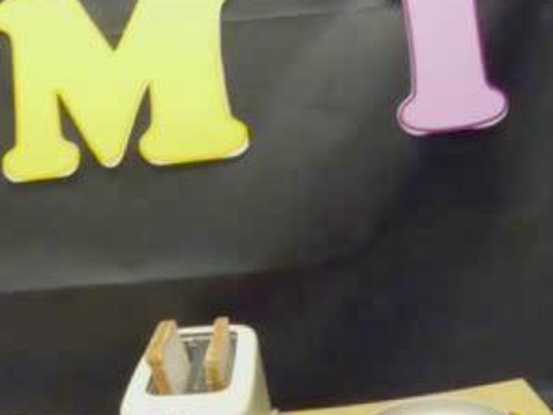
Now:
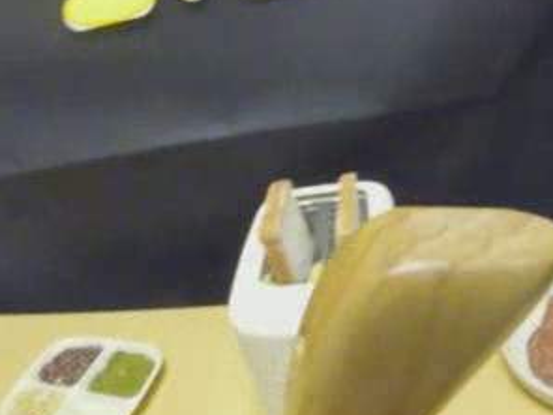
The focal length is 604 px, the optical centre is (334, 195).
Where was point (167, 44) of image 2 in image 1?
[87, 200]
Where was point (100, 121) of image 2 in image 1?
[24, 258]
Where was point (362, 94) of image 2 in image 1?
[242, 254]
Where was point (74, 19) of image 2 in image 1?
[11, 171]
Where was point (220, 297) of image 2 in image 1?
[115, 410]
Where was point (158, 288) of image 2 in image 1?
[65, 401]
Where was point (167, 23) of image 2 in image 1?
[87, 183]
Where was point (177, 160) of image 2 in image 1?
[86, 297]
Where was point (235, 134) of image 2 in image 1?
[137, 280]
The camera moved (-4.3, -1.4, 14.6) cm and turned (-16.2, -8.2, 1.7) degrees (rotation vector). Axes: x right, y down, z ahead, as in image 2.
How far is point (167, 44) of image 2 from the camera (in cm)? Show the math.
Match in image 1: (87, 200)
Lens distortion: too large to triangulate
Estimated depth ≈ 68.7 cm
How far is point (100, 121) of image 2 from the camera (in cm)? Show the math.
Match in image 1: (24, 258)
Lens distortion: too large to triangulate
Estimated depth ≈ 71.2 cm
